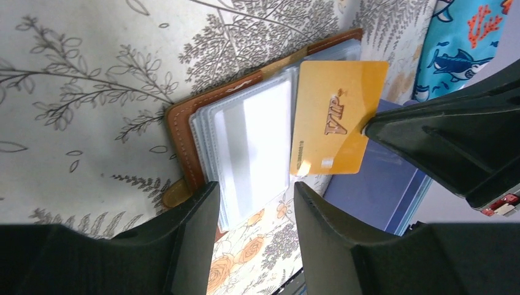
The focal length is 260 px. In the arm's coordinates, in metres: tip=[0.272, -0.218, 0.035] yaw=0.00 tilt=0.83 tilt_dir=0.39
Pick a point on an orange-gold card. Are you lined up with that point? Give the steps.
Orange-gold card: at (340, 85)
Going straight down, the gripper lands at: (241, 173)
Gap right in the image ≈ 0.065 m
Gap up in the image ≈ 0.042 m
Image right, in the arm's axes = (cos(yaw), sin(yaw)) = (cos(0.00), sin(0.00)) = (1.000, 0.000)
Image up, in the arm's axes = (-sin(yaw), cos(yaw)) = (0.000, 1.000)
Move = gap right × image right + gap up × image up = 0.065 × (1.000, 0.000) + 0.042 × (0.000, 1.000) = (0.065, 0.042) m
Goal = tip + move = (0.272, -0.218) + (0.065, 0.042) = (0.337, -0.176) m
Length of the move = √(0.065² + 0.042²) = 0.077 m
Lined up (within 0.02 m)? 0.077 ≥ 0.02, so no
